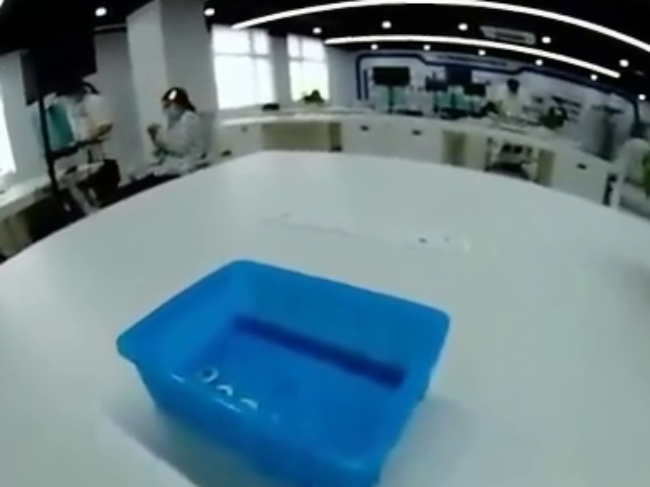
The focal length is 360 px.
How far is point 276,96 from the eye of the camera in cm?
600.3

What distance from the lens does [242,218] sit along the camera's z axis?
0.531 metres

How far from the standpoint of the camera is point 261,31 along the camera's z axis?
18.261 feet

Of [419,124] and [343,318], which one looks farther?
[419,124]

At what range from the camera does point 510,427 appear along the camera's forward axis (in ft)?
0.587

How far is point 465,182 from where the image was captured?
0.738 metres

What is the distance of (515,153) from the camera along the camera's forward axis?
12.173 ft

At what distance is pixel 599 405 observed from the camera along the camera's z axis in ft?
0.608

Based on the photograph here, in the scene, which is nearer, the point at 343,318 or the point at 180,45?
the point at 343,318

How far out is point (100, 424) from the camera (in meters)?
0.183

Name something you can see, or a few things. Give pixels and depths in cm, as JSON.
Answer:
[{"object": "container", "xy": [287, 362], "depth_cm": 23.7}]

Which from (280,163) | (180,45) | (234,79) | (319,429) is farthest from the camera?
(234,79)

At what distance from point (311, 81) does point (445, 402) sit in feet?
22.669

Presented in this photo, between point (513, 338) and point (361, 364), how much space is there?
0.433 feet

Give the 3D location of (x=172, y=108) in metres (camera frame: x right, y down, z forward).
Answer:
(-0.951, -0.929, 2.120)

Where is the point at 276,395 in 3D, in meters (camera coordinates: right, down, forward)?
(-0.030, 0.094, 0.210)

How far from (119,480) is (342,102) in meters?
7.157

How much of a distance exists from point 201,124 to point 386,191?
190.2cm
